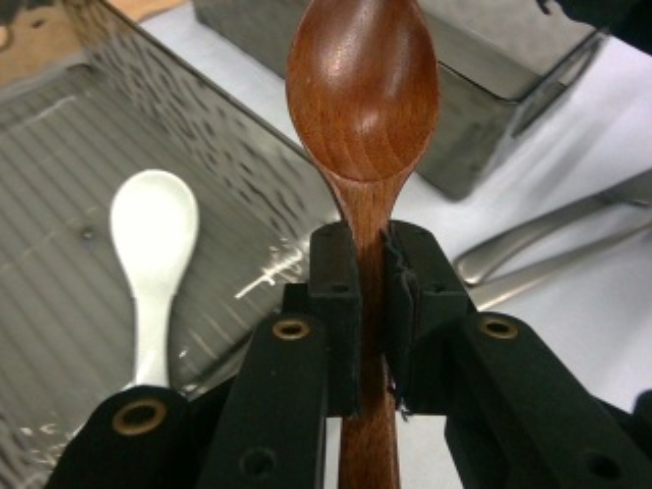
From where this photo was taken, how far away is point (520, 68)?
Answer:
About 13.1 inches from the camera.
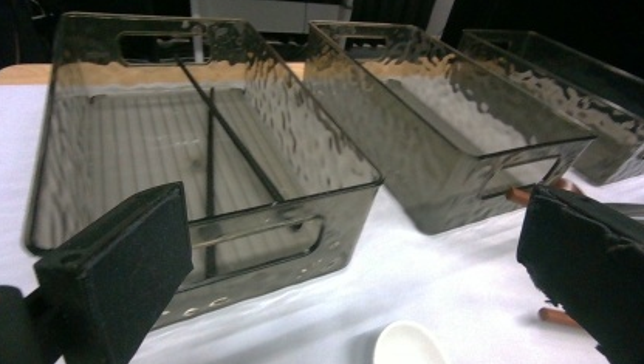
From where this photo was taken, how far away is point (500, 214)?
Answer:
About 11.5 inches from the camera.
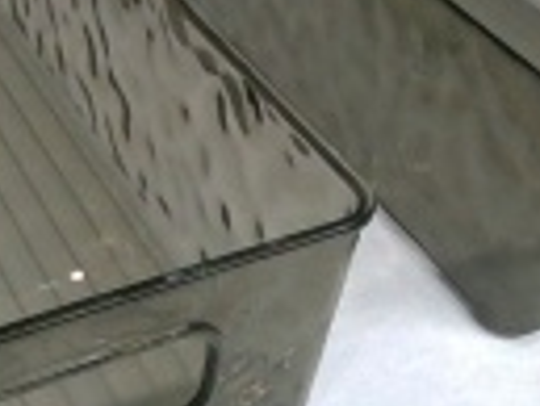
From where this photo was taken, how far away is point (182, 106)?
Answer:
About 9.4 inches from the camera.
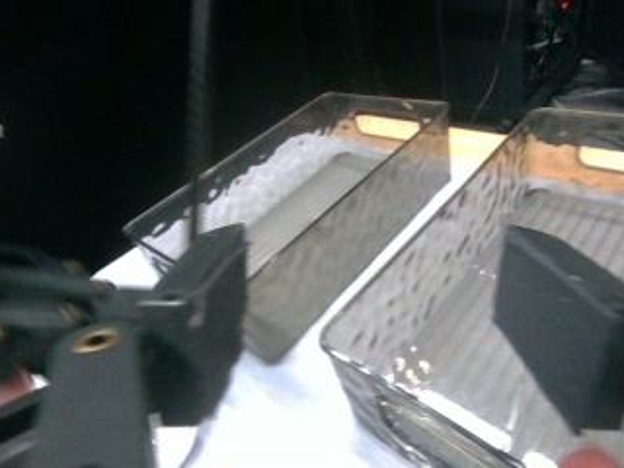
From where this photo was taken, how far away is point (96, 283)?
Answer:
About 7.2 inches from the camera.
